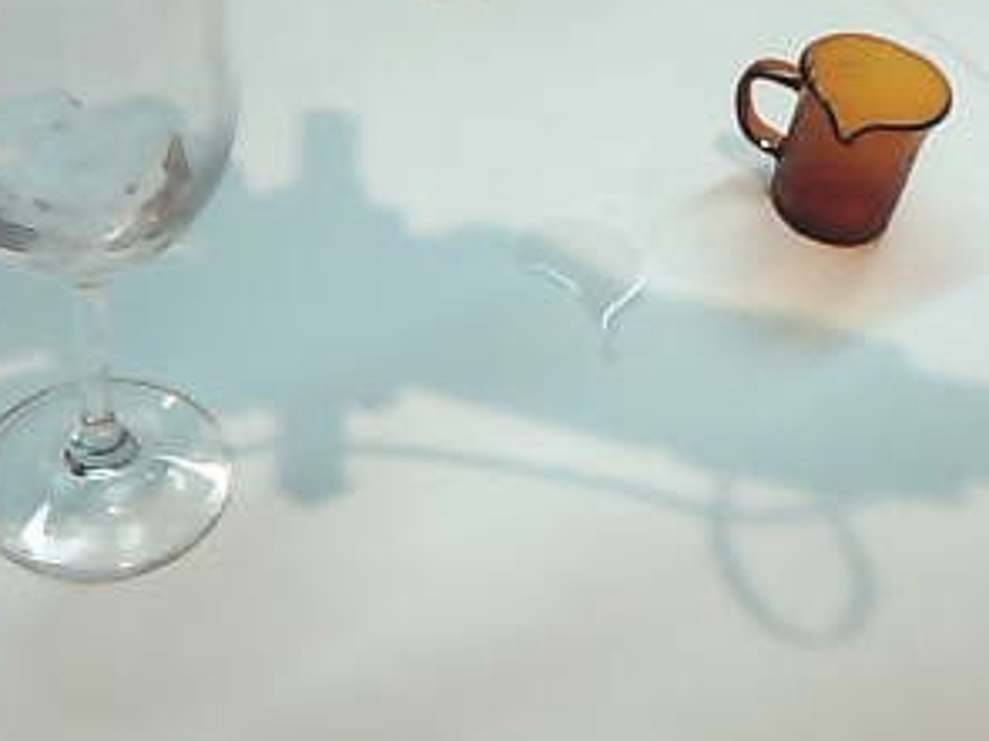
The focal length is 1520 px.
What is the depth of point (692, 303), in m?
0.559
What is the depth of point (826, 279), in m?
0.581
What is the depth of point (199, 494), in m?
0.458
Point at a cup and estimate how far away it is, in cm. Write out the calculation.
Position in the image: (869, 92)
Edge pixels: (778, 212), (875, 39)
Size in the image = sqrt((875 - 778)**2 + (212 - 39)**2) = 198 px
Real size ~ 7.7 cm
Distance = focal length * real size / size in the image = 1520 * 7.7 / 198 = 59.1 cm
